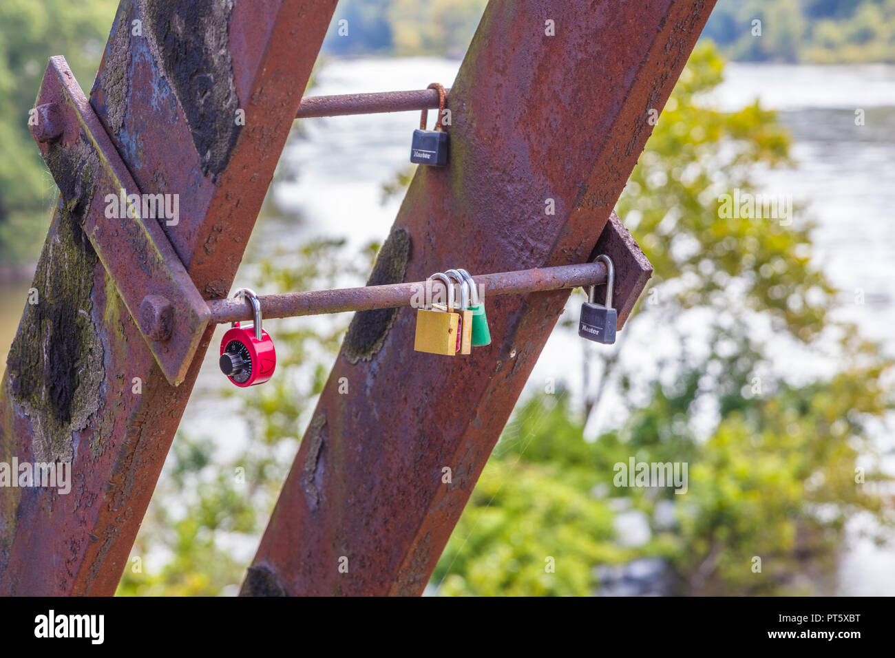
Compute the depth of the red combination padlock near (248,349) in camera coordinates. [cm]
109.7

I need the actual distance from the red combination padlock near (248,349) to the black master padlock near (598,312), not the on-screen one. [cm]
33.2

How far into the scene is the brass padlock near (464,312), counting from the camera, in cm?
113.8

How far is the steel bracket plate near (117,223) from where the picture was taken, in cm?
105.3

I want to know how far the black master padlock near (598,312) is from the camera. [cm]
123.6

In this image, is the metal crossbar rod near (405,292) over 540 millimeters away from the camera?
Yes

